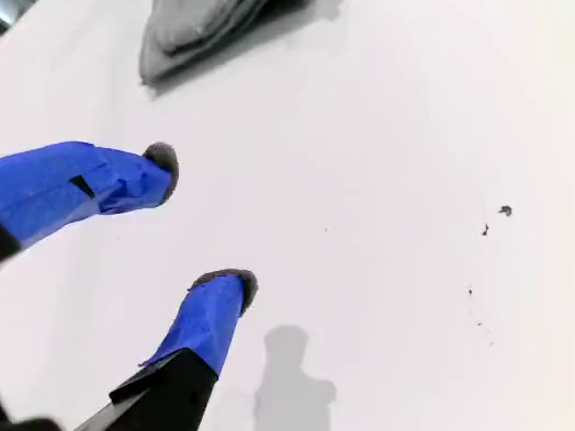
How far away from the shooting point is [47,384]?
23.7 centimetres

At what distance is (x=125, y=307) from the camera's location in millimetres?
233

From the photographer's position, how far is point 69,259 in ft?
0.90

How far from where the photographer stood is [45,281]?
0.28 metres

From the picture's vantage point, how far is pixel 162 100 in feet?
0.96

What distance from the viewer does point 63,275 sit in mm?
271

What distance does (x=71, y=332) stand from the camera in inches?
9.61

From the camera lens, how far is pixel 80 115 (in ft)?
1.11
